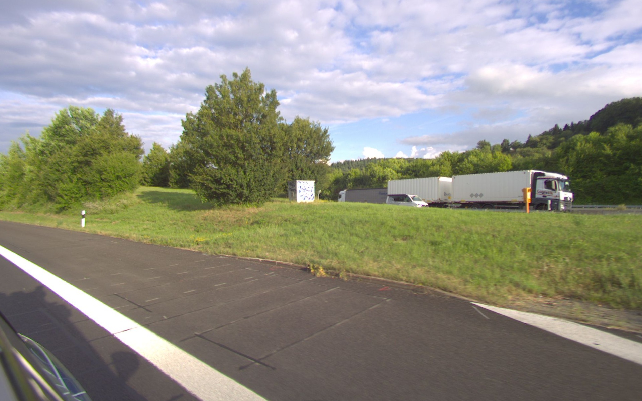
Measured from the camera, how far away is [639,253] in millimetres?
6429

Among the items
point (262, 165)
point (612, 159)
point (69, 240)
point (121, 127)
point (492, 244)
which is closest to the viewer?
point (492, 244)

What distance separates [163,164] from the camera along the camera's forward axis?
180 ft

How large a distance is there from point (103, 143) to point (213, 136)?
21081 millimetres

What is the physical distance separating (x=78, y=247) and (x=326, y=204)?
13.0 metres

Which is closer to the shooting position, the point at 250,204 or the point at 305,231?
the point at 305,231

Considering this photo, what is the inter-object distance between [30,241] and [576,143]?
257 ft

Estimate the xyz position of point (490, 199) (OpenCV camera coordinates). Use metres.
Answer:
(16.32, -0.01, 31.31)

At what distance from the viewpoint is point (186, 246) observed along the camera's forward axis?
34.8 ft

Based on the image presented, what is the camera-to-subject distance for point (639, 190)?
49.5m

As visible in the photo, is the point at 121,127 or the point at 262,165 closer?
the point at 262,165

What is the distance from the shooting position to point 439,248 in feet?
25.6

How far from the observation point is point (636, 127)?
55261mm

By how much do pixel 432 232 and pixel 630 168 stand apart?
61885 mm

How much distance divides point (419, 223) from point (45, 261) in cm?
1082

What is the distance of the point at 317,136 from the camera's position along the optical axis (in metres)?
29.1

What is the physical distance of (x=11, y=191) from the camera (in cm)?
5036

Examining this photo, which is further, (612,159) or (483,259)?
(612,159)

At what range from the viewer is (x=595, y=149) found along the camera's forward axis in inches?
2275

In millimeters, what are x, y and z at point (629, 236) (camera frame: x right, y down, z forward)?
(7147, 828, 7609)

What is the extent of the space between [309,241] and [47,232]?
17.2 metres

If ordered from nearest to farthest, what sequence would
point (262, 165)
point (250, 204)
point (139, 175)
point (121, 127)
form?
point (262, 165) → point (250, 204) → point (139, 175) → point (121, 127)

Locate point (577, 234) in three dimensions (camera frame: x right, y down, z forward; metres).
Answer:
(6.45, 0.84, 8.23)
